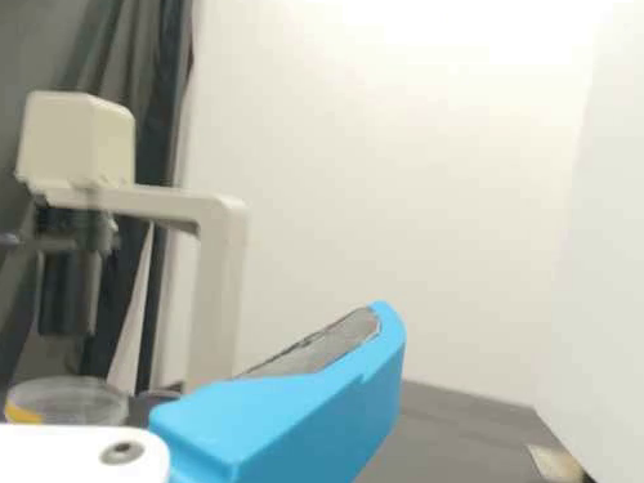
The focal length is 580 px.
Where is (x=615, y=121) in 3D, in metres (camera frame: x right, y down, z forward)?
(0.264, -0.108, 0.537)

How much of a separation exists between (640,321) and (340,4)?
2.743 feet

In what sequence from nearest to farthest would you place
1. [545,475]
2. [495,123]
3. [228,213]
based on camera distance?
[228,213], [545,475], [495,123]

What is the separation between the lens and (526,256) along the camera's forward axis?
97.8cm

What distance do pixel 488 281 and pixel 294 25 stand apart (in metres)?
0.60

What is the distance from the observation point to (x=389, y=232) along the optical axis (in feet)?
3.45

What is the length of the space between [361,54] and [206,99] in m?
0.33

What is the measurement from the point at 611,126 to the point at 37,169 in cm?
49.9

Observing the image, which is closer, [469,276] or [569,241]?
[569,241]

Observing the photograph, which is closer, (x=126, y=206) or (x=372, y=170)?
(x=126, y=206)

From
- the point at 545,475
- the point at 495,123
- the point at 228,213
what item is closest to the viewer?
the point at 228,213

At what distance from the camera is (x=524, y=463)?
627 millimetres

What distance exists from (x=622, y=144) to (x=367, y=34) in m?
0.65

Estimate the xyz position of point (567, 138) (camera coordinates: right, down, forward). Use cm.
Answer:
(40.1, -16.8, 97.0)

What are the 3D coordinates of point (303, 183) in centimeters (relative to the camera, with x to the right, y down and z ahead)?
(-3.6, -11.0, 110.5)

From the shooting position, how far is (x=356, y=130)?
1.07 m

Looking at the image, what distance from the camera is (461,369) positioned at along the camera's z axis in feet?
3.29

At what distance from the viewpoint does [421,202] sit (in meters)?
1.03

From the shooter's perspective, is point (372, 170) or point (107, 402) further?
point (372, 170)

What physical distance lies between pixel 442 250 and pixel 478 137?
20.3 centimetres

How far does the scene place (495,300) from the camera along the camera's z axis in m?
0.99

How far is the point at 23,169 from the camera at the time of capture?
0.45m

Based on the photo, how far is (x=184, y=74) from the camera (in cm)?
118.0
